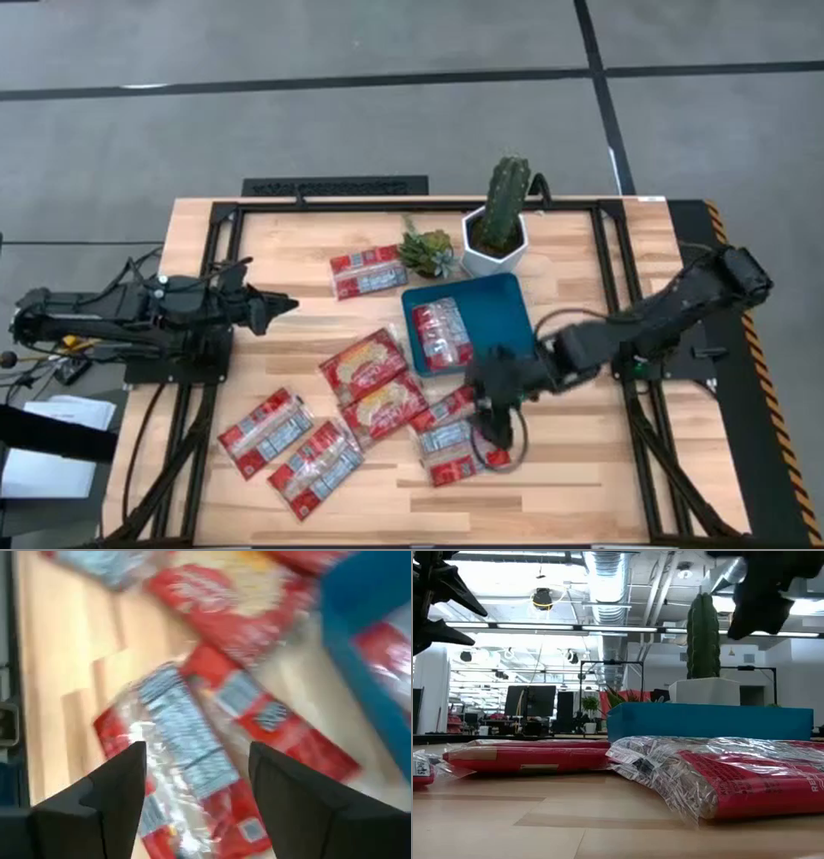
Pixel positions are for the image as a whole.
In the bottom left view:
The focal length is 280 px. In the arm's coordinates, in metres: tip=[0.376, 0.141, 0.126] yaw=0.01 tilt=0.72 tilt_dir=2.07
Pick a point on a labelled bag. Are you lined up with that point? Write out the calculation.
Labelled bag: at (182, 736)
Going straight down, the gripper lands at: (248, 768)
Error right in the image ≈ -0.059 m
Error up in the image ≈ 0.031 m
Image right, in the arm's axes = (cos(yaw), sin(yaw)) = (cos(0.01), sin(0.01)) = (1.000, 0.010)
Image up, in the arm's axes = (-sin(yaw), cos(yaw)) = (-0.010, 1.000)
Move = error right * image right + error up * image up = -0.059 * (1.000, 0.010) + 0.031 * (-0.010, 1.000) = (-0.059, 0.030) m
Goal = tip + move = (0.376, 0.141) + (-0.059, 0.030) = (0.317, 0.171) m
Length of the move = sqrt((-0.059)^2 + 0.030^2) = 0.066 m
Lined up (within 0.02 m)? 0.066 >= 0.02, so no
